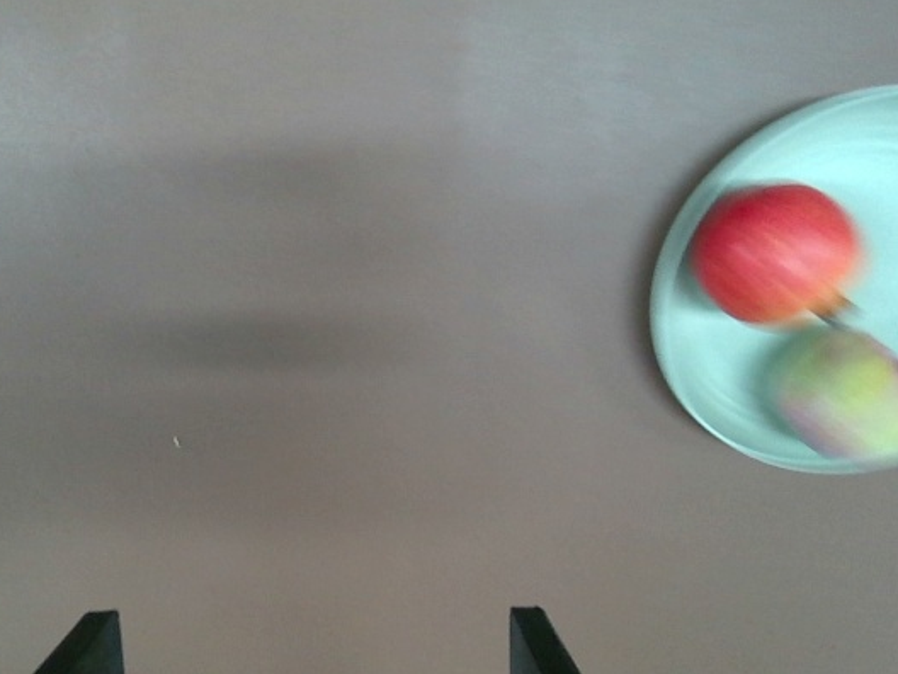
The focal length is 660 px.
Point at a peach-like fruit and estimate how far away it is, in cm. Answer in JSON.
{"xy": [837, 394], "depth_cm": 36.4}
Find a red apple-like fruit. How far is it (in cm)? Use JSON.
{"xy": [774, 252], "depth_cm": 33.8}
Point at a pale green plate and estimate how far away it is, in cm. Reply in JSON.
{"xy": [713, 394], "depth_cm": 42.5}
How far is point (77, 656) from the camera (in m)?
0.13
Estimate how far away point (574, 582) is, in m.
0.50
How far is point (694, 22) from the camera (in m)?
0.36
